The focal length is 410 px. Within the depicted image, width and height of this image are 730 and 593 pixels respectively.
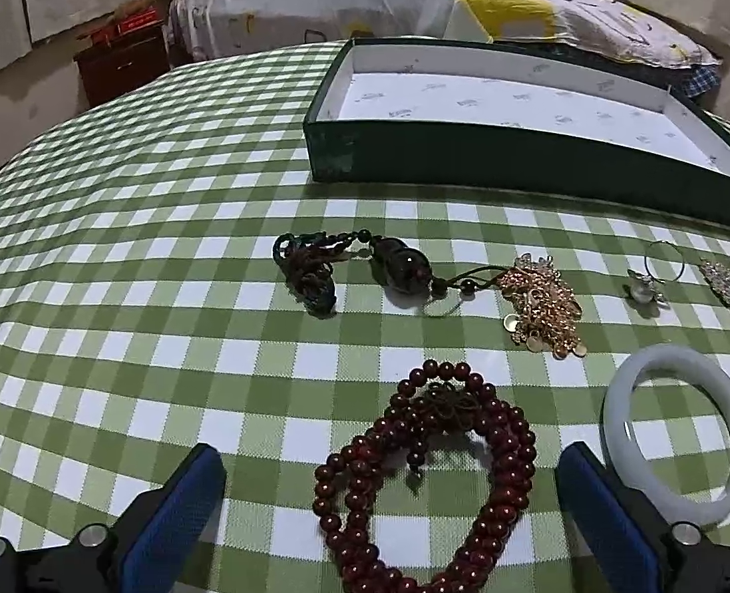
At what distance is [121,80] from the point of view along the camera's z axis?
154.4 cm

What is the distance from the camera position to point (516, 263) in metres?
0.159

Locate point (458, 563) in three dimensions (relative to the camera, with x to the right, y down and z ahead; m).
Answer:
(0.023, 0.066, 0.084)

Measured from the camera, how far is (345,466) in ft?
0.347

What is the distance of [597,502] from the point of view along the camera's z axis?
0.251 feet

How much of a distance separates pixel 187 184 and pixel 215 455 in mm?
174

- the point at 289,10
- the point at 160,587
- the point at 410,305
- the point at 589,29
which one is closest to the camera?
the point at 160,587

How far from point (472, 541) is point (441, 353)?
6.3 cm

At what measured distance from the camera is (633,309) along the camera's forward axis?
0.144 meters

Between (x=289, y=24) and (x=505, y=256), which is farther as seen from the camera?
(x=289, y=24)

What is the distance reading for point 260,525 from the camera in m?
0.098

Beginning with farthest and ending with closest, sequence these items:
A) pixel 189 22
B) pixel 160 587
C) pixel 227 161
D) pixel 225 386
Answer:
pixel 189 22
pixel 227 161
pixel 225 386
pixel 160 587

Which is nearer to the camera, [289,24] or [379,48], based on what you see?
[379,48]

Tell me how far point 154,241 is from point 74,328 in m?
0.059

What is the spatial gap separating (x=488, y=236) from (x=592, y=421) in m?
0.093

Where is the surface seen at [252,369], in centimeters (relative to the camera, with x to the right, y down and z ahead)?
(-3.8, 2.4, 13.4)

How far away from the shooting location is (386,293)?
0.506 ft

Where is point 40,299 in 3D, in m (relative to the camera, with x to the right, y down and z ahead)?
(-0.172, -0.004, 0.166)

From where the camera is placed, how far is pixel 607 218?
18.6 cm

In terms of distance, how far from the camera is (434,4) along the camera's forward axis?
1.616 feet

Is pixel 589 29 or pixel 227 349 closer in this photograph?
pixel 227 349

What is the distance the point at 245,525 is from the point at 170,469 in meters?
0.032

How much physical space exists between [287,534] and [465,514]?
0.162 feet
